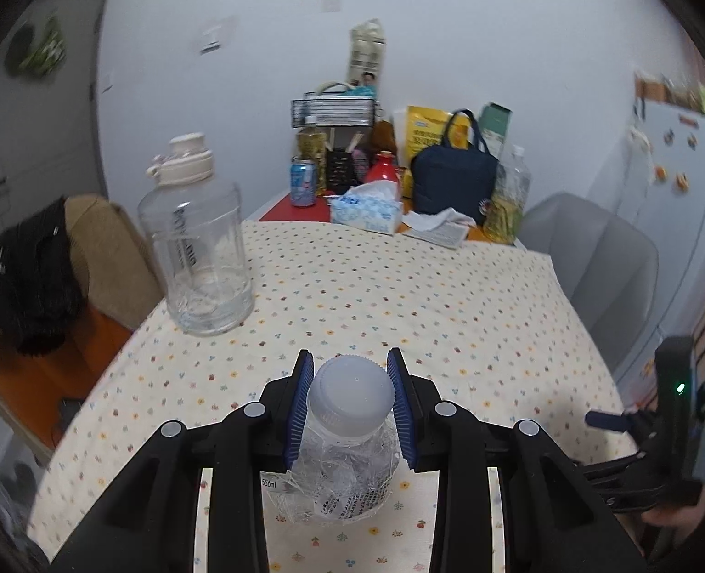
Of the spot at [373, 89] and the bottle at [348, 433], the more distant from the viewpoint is the spot at [373, 89].
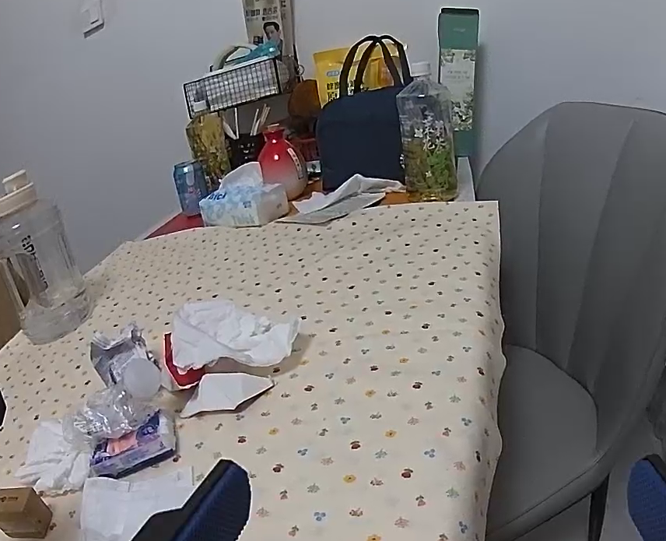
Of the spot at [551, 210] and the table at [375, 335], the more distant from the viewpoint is the spot at [551, 210].
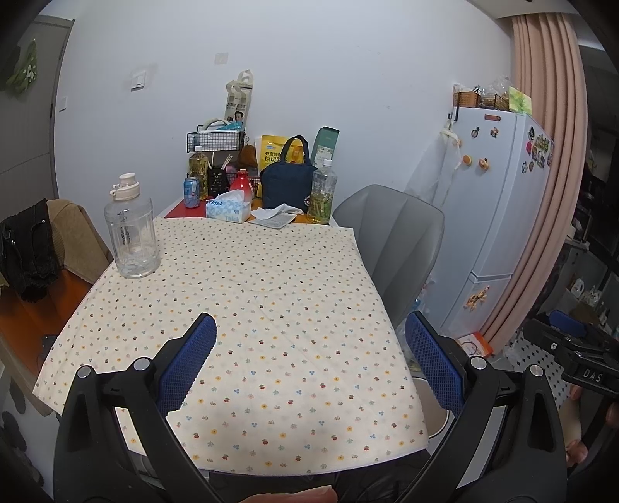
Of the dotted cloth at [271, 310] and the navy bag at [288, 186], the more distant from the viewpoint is the navy bag.
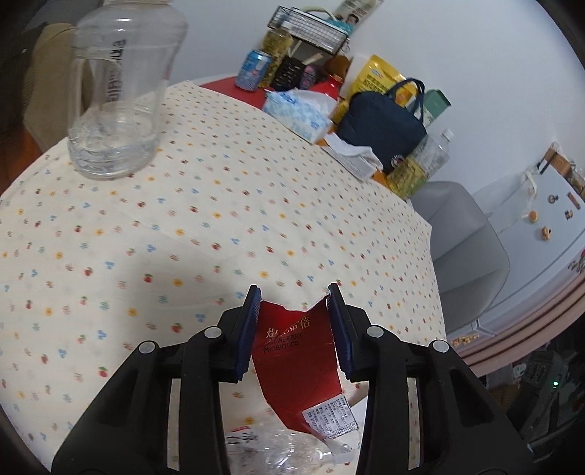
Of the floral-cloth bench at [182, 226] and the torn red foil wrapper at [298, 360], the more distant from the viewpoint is the floral-cloth bench.
